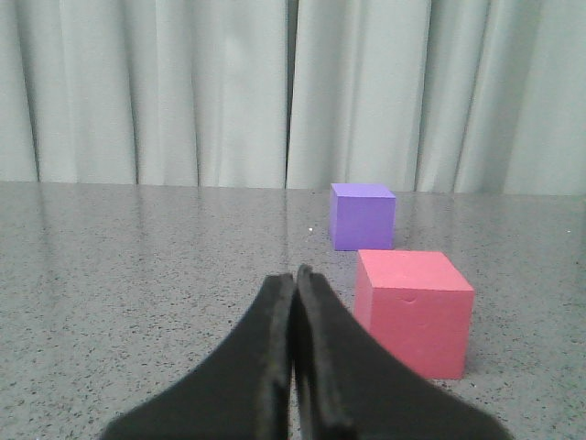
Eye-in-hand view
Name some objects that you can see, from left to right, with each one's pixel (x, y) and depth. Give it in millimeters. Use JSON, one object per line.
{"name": "purple cube", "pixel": [362, 216], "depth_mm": 470}
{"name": "red cube", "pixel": [417, 305], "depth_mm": 268}
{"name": "white curtain", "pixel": [442, 95], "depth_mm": 698}

